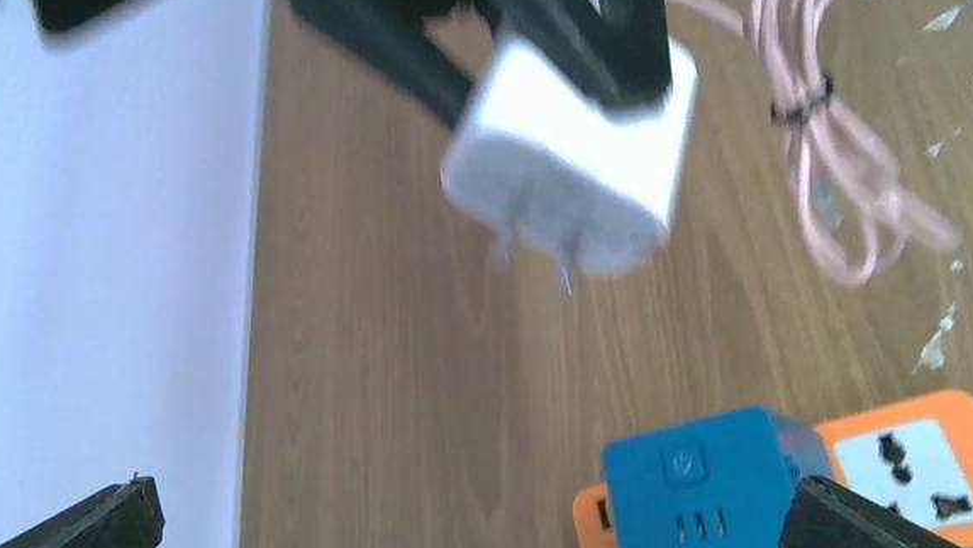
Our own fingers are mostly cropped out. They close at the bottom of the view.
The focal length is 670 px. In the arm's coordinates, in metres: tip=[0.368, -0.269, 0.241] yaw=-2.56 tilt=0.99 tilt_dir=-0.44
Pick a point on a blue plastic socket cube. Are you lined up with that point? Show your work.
Blue plastic socket cube: at (699, 492)
Where the gripper would land if it went straight down: (754, 518)
Error right in the image ≈ -0.015 m
Error up in the image ≈ 0.008 m
Image right, in the arm's axes = (cos(yaw), sin(yaw)) = (cos(-2.56), sin(-2.56)) = (-0.836, -0.549)
Image up, in the arm's axes = (-sin(yaw), cos(yaw)) = (0.549, -0.836)
Move = error right × image right + error up × image up = -0.015 × (-0.836, -0.549) + 0.008 × (0.549, -0.836) = (0.017, 0.002) m
New position = tip + move = (0.368, -0.269) + (0.017, 0.002) = (0.385, -0.267) m
Length of the move = √(0.017² + 0.002²) = 0.017 m
Lined up (within 0.02 m)? 0.017 < 0.02, so yes
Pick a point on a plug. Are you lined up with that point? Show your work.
Plug: at (572, 178)
Where the gripper would land if it went straight down: (754, 518)
Error right in the image ≈ 0.013 m, ignoring height (the point only appears left of the landing spot because of the viewpoint)
Error up in the image ≈ 0.056 m
Image right, in the arm's axes = (cos(yaw), sin(yaw)) = (cos(-2.56), sin(-2.56)) = (-0.836, -0.549)
Image up, in the arm's axes = (-sin(yaw), cos(yaw)) = (0.549, -0.836)
Move = error right × image right + error up × image up = 0.013 × (-0.836, -0.549) + 0.056 × (0.549, -0.836) = (0.020, -0.054) m
New position = tip + move = (0.368, -0.269) + (0.020, -0.054) = (0.388, -0.323) m
Length of the move = √(0.020² + (-0.054)²) = 0.058 m
Lined up (within 0.02 m)? 0.058 ≥ 0.02, so no
